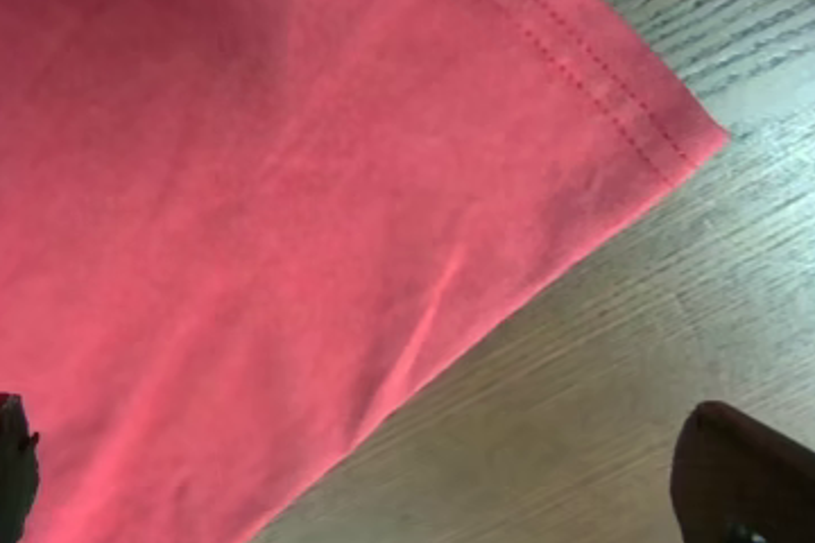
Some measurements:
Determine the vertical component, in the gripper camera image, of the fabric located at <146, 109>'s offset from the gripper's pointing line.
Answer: 17 mm up.
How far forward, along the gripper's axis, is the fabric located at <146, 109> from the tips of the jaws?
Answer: 75 mm.
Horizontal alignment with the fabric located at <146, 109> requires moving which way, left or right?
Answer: Left.
